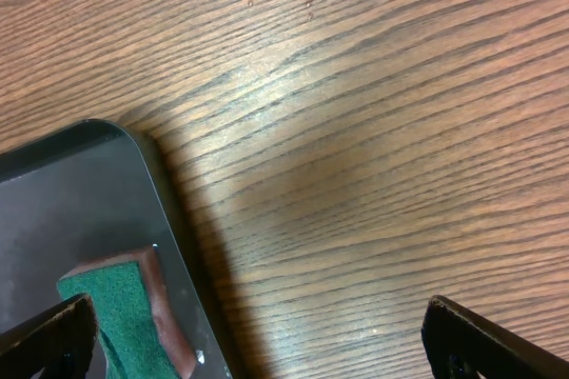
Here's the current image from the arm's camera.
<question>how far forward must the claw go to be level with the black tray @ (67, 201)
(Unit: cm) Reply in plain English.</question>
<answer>In the gripper's forward direction, the gap from the tips to the black tray @ (67, 201) measures 12.7 centimeters.</answer>
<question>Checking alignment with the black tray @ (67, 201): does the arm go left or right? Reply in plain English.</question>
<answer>With respect to the fingers, the black tray @ (67, 201) is located on the left.</answer>
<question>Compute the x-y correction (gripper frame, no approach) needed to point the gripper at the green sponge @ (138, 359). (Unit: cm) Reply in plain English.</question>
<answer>The alignment correction needed for the green sponge @ (138, 359) in the gripper frame is 7.4 centimeters to the left and 11.2 centimeters down.</answer>
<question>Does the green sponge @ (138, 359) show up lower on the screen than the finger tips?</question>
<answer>Yes.</answer>
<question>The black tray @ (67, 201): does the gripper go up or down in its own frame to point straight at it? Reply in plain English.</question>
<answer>To aim directly at the black tray @ (67, 201), the end effector must shift, in its own frame, down.</answer>
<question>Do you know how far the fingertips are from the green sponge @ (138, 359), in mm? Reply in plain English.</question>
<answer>Right now, the green sponge @ (138, 359) is 154 millimeters from the gripper tips.</answer>
